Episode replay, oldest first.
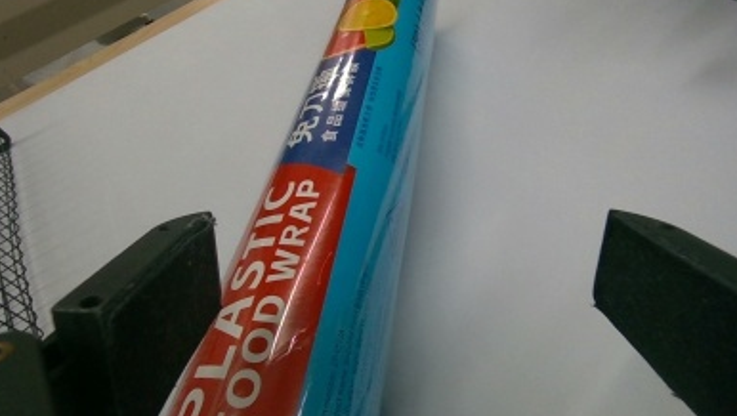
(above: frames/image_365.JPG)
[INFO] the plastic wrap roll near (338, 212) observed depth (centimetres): 13.5
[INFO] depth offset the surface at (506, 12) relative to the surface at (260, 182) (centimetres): 6.1
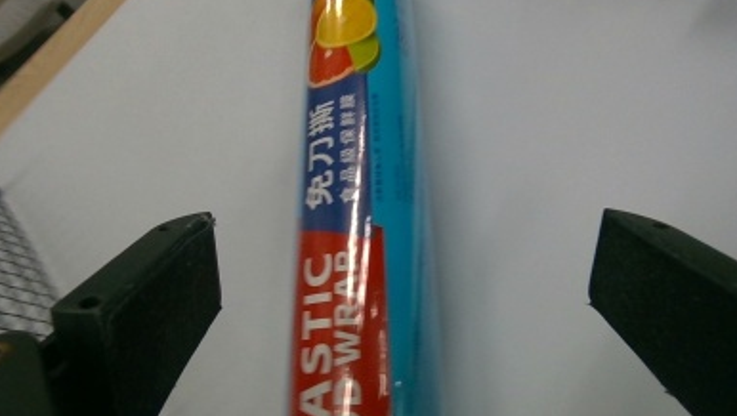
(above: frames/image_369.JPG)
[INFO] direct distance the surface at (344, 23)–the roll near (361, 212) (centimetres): 9.3
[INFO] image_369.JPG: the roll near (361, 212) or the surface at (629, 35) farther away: surface at (629, 35)
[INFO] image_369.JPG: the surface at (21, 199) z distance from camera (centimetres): 29.8
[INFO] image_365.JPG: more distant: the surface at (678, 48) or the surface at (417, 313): surface at (678, 48)
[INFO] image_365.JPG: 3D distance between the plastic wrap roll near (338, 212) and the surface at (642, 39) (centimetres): 22.5
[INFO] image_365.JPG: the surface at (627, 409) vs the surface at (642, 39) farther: surface at (642, 39)
